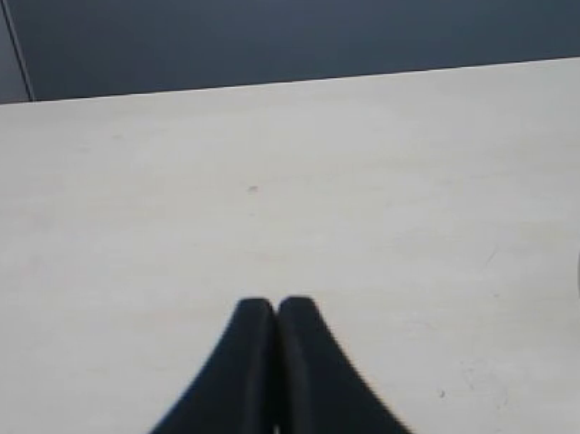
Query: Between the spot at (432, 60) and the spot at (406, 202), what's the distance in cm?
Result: approximately 53.6 cm
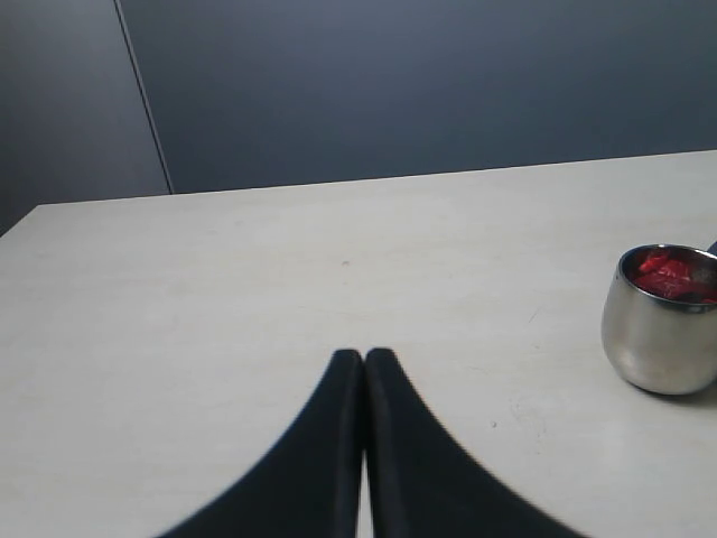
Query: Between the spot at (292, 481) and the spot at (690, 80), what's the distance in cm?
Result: approximately 106.0 cm
